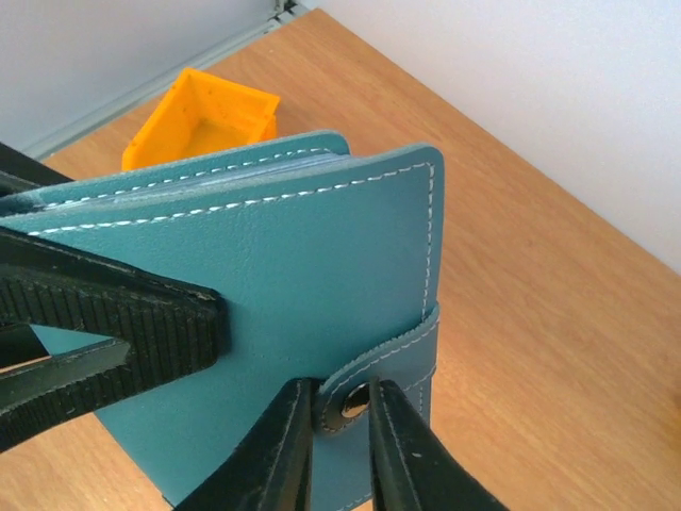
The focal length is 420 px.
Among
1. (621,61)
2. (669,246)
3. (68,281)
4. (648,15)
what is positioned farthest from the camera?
(669,246)

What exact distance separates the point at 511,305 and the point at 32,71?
2.055 feet

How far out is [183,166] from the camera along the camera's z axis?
78 millimetres

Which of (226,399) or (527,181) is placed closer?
(226,399)

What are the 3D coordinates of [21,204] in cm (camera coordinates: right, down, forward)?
(-5.7, -0.9, 7.5)

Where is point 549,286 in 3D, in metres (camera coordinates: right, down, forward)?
(0.258, 0.042, 0.507)

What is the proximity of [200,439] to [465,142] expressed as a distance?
1.891 ft

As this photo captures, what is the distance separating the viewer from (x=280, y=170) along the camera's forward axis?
0.076 meters

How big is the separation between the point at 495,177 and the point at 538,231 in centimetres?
9.3

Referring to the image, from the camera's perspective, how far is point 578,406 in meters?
0.447

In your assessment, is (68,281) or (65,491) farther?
(65,491)

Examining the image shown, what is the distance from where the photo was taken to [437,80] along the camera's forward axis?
61.0cm

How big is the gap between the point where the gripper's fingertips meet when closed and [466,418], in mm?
384

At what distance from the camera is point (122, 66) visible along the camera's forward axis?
22.41 inches

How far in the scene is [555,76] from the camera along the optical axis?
489 millimetres

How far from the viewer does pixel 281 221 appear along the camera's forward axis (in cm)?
7.2

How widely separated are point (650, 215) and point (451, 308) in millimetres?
284

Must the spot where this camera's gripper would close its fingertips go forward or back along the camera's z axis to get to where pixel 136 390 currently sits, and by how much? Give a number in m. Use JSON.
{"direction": "back", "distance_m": 0.018}

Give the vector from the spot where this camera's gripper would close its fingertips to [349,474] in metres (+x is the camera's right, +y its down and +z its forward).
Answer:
(0.003, 0.026, 0.018)

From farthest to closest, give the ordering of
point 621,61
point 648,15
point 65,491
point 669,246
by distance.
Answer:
point 669,246 → point 621,61 → point 648,15 → point 65,491

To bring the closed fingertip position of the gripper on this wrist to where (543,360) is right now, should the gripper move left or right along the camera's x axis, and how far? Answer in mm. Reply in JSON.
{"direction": "right", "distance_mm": 229}

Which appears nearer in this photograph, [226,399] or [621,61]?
[226,399]

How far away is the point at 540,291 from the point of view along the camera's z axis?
1.647ft

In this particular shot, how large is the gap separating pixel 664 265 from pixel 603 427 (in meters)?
0.243

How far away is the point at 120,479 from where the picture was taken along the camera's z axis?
0.370 m

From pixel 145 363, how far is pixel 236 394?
0.071 feet

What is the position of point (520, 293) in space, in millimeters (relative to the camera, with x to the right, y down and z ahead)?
(219, 49, 497)
